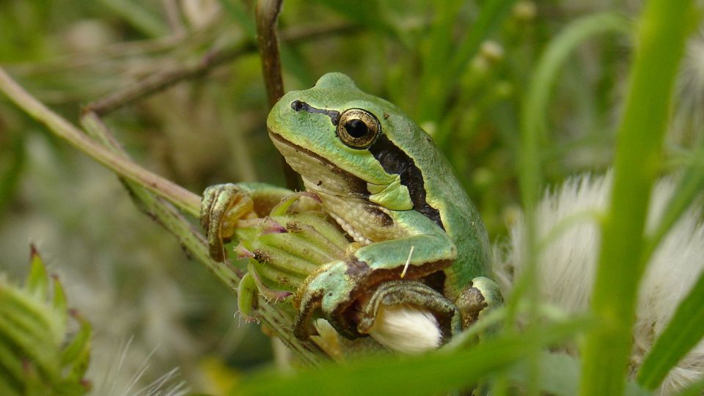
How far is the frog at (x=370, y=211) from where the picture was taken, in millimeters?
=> Around 146 mm
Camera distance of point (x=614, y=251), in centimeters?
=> Around 10.5 cm
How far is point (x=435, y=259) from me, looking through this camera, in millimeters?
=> Around 136 mm
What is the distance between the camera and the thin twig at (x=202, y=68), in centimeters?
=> Around 18.6 cm
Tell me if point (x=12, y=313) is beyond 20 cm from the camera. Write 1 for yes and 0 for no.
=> 0
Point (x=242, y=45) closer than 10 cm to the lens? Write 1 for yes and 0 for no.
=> 0
